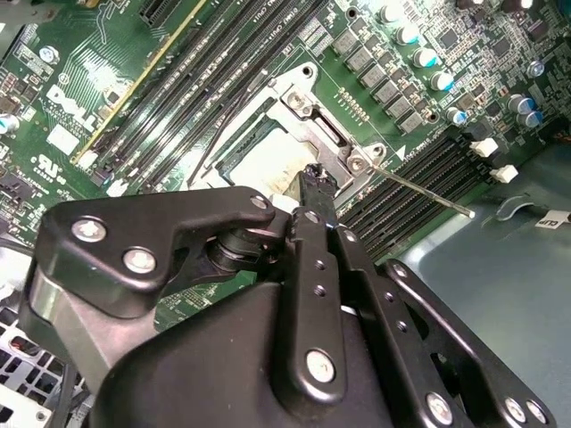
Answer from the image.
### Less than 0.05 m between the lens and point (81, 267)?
No

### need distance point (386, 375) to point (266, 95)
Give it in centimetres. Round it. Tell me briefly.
Point (266, 95) lies at a distance from point (386, 375) of about 14 cm.

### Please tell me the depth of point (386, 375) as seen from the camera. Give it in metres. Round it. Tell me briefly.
Looking through the camera, point (386, 375) is about 0.08 m away.

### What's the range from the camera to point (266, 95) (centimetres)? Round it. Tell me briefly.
Relative to the camera, point (266, 95) sits at a depth of 18 cm.

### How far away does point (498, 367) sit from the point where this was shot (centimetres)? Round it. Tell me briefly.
Looking through the camera, point (498, 367) is about 9 cm away.

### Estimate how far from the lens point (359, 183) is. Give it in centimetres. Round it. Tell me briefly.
The camera is separated from point (359, 183) by 20 cm.

